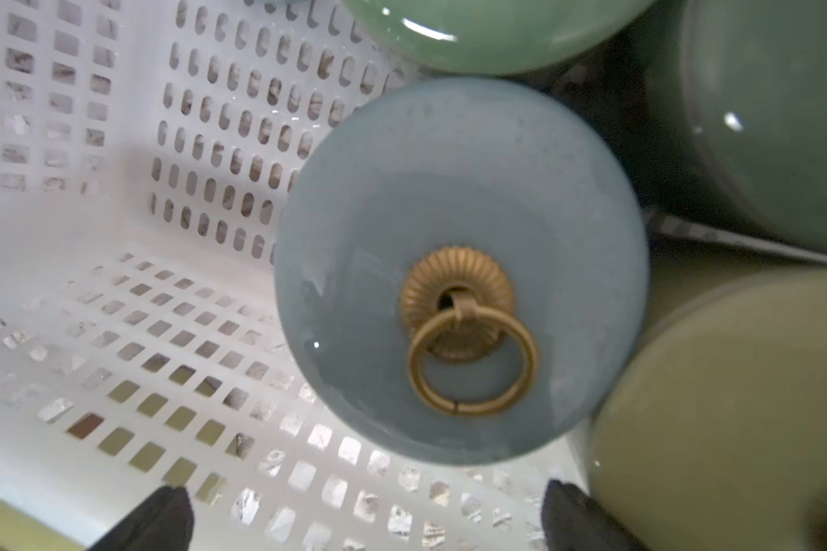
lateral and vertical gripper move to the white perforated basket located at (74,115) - Left: 11.8 cm and up: 7.3 cm.
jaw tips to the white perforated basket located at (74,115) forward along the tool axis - 10.4 cm.
